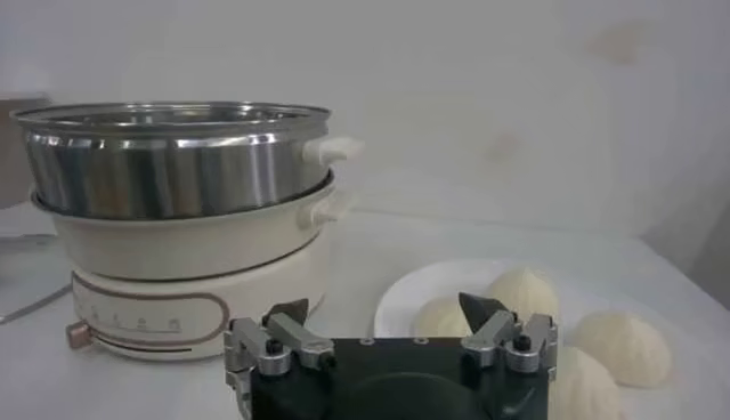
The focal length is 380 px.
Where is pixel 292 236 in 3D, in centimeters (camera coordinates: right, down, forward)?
(-7.5, 2.0, 37.3)

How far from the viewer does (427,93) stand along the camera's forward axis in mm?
681

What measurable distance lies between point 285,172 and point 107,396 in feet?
0.81

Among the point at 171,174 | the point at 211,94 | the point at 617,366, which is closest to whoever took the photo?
the point at 171,174

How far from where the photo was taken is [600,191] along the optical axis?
661mm

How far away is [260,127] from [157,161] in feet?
0.27

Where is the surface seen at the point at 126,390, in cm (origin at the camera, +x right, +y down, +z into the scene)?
(-21.2, 15.2, 32.6)

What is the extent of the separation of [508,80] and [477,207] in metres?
0.23

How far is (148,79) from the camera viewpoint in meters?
0.80

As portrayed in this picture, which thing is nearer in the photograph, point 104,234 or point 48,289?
point 104,234

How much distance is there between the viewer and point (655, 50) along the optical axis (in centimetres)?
57.8

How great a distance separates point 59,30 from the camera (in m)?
0.81

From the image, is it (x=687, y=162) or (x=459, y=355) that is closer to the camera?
(x=459, y=355)

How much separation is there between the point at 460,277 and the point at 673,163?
0.45 meters

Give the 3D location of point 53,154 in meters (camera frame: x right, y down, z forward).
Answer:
(-0.241, -0.048, 0.284)

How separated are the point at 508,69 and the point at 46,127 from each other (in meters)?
0.62

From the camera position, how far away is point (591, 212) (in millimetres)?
676

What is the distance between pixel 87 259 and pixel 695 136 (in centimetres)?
84.2

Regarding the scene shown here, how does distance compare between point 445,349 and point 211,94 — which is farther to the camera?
point 211,94

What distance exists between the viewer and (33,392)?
0.32 metres

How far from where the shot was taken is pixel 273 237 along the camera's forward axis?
35.3 centimetres

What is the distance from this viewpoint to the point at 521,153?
0.67m

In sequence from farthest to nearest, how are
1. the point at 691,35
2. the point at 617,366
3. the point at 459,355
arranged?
1. the point at 691,35
2. the point at 617,366
3. the point at 459,355
